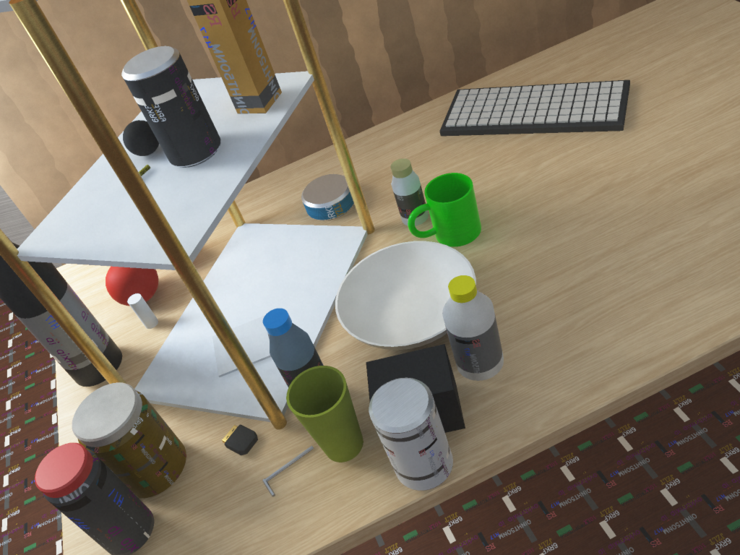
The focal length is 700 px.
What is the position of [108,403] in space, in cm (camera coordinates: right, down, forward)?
(-29.5, 14.2, 79.4)

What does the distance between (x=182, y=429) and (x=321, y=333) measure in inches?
8.65

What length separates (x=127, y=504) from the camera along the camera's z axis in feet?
2.518

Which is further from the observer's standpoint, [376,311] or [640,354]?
[376,311]

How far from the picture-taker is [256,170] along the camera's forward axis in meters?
1.387

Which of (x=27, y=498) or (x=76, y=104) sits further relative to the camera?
(x=27, y=498)

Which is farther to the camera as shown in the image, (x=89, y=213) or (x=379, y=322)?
(x=379, y=322)

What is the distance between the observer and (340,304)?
0.941 metres

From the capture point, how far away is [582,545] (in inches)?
58.09

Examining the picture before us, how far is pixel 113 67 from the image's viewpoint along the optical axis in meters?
1.176

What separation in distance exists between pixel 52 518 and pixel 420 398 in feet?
5.154

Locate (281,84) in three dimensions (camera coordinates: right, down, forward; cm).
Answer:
(-11.4, -24.8, 90.5)

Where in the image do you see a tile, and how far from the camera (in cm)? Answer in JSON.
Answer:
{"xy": [251, 342], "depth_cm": 97.2}

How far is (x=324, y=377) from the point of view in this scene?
2.586 ft

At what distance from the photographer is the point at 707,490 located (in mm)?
1489

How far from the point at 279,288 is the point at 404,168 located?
0.837 feet

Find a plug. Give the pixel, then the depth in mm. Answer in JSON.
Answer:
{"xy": [240, 439], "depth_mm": 860}

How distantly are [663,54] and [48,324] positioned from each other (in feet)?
3.556

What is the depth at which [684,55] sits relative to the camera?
121.3 cm
